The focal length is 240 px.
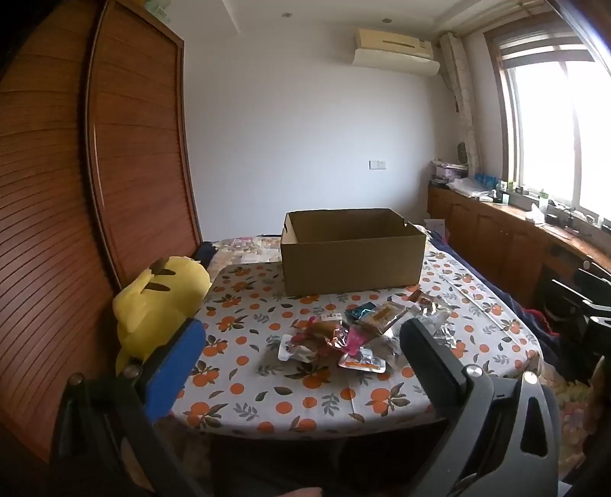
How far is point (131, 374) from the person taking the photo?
2.41 inches

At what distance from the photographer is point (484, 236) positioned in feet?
4.600

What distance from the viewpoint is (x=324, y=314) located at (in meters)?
0.437

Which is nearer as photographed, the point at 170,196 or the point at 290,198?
the point at 170,196

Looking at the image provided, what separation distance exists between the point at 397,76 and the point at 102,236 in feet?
8.506

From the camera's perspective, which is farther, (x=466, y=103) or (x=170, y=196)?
(x=466, y=103)

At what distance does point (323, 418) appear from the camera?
238 mm

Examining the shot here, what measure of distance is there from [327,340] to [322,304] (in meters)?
0.139

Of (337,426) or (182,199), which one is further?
(182,199)

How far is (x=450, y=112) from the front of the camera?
1820 millimetres

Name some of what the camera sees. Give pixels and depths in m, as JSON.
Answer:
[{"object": "yellow plush toy", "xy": [153, 306], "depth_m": 0.552}, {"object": "open cardboard box", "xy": [351, 264], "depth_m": 0.463}, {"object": "orange-print desk", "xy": [267, 401], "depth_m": 0.264}]

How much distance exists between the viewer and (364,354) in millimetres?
308

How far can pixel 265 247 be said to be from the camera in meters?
1.406

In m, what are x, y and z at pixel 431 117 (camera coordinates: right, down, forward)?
(1.322, -1.409, 1.865)

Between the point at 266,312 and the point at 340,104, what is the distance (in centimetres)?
209.1

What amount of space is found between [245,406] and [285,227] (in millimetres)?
402

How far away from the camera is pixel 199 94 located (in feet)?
5.667

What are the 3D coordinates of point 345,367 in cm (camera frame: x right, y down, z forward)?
(5.7, 15.4, 29.0)
